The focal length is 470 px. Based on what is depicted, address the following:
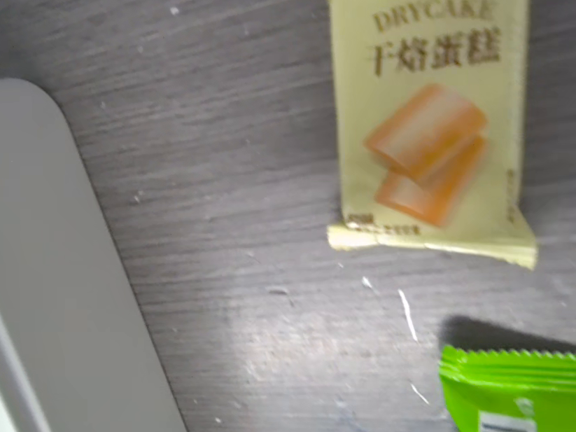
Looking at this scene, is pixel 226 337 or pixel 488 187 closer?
pixel 488 187

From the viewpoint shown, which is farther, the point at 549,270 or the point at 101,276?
the point at 101,276

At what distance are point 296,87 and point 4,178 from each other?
87 mm

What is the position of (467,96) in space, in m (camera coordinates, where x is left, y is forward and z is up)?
(-0.043, 0.112, 0.027)

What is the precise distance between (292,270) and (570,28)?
10.1 cm

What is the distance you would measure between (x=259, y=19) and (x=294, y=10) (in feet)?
0.04

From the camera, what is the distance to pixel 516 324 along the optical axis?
14.0cm

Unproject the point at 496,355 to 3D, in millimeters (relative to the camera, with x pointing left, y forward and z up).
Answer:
(-61, 138, -37)

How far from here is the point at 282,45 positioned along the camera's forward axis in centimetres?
13.6

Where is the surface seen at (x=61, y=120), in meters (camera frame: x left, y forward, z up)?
(0.077, 0.161, 0.031)

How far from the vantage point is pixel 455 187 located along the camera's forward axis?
11.9 cm

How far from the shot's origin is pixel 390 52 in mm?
114

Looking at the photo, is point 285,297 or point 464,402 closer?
point 464,402

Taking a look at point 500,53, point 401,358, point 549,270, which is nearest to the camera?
point 500,53

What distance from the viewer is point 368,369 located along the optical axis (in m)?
0.16

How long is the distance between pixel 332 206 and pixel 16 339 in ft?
0.30

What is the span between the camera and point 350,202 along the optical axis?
5.03 inches

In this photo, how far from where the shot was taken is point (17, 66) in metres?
0.17

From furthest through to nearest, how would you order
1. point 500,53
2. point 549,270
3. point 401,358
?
point 401,358, point 549,270, point 500,53

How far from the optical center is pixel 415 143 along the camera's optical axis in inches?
4.66

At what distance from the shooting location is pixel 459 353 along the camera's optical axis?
14.0cm

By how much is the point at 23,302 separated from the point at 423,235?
10.9 cm

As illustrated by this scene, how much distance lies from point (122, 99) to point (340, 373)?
0.11 m
